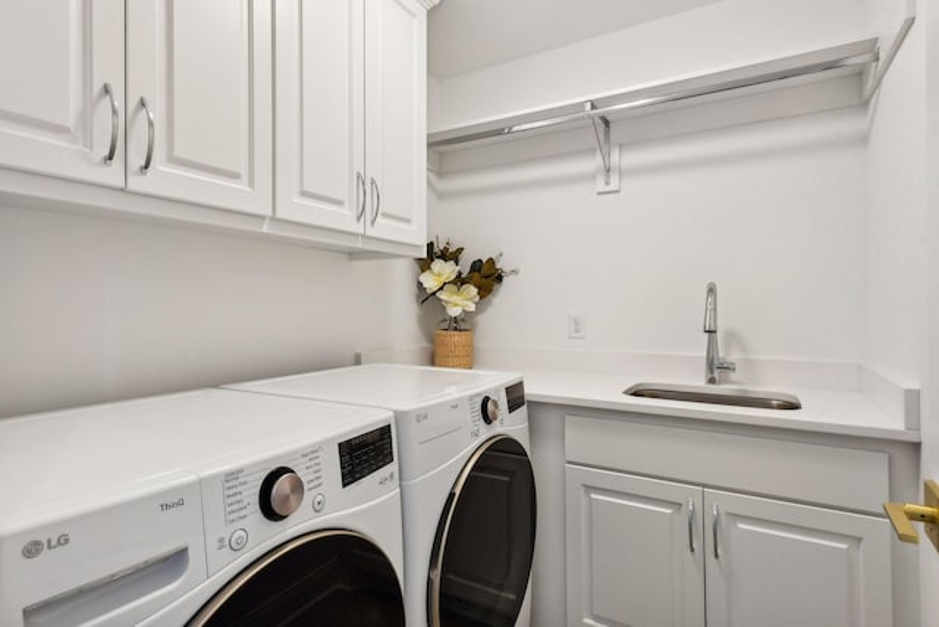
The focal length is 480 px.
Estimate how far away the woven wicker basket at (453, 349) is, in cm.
208.4
